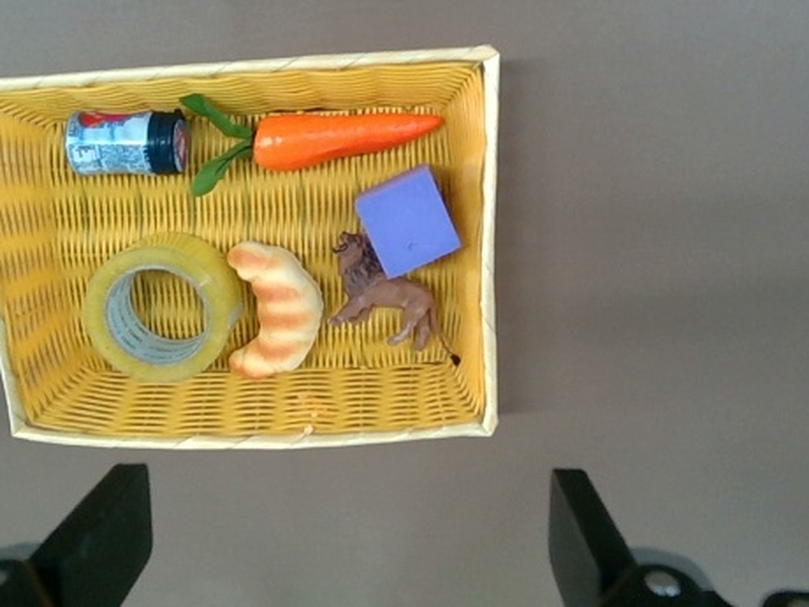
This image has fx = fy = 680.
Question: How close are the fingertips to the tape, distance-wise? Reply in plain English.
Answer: Distance is 42.7 centimeters.

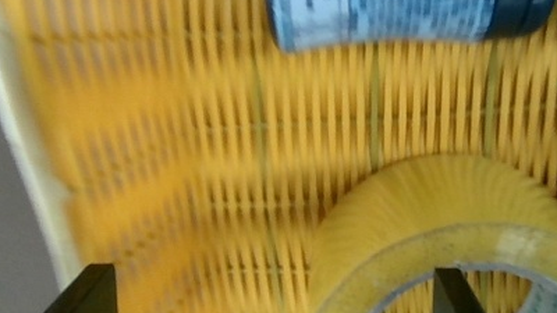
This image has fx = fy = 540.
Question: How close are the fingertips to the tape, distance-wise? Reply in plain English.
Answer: Distance is 6.3 centimeters.

